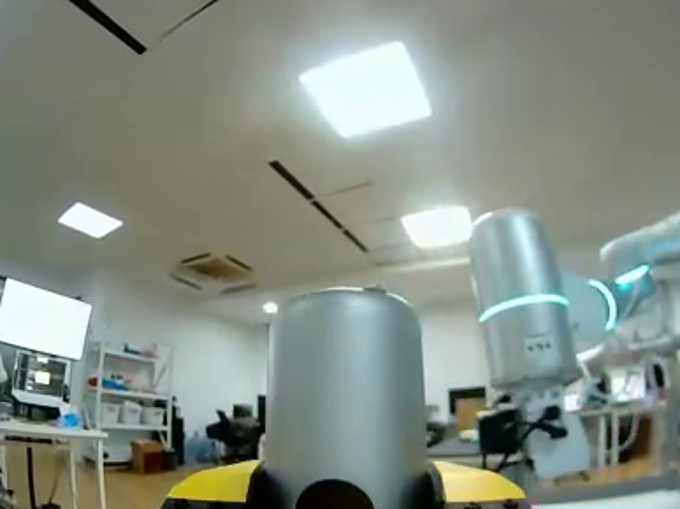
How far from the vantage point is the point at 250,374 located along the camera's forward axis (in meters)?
5.843

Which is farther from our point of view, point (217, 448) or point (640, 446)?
point (217, 448)

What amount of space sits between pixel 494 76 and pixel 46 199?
382.0 centimetres

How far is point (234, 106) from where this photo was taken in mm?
2149

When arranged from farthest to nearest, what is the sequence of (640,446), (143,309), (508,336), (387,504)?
(143,309) → (640,446) → (508,336) → (387,504)

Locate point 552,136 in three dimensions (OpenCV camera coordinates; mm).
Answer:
(1470, -888, 2232)

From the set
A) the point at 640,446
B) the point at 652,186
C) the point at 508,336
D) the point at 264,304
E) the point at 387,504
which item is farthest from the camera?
the point at 264,304

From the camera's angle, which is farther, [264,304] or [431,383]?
[264,304]

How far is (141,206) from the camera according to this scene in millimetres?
3098

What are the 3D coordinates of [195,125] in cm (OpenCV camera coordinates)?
(-95.5, -88.6, 226.1)

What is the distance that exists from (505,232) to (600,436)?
4.806 meters

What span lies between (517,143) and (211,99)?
2.049 meters

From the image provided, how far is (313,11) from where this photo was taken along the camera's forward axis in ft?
5.111

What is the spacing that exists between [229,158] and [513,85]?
199.5cm

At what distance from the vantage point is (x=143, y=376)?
14.235 ft

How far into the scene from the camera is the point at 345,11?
1559 millimetres

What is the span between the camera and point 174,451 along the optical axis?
3.909m

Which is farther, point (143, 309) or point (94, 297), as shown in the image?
point (143, 309)

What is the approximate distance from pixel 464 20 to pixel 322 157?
1421 millimetres

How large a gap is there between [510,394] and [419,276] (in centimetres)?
421.9

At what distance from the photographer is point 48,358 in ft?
5.203

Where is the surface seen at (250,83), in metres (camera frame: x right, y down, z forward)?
(-0.524, -1.021, 1.989)

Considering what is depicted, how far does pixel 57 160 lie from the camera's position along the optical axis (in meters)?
2.314
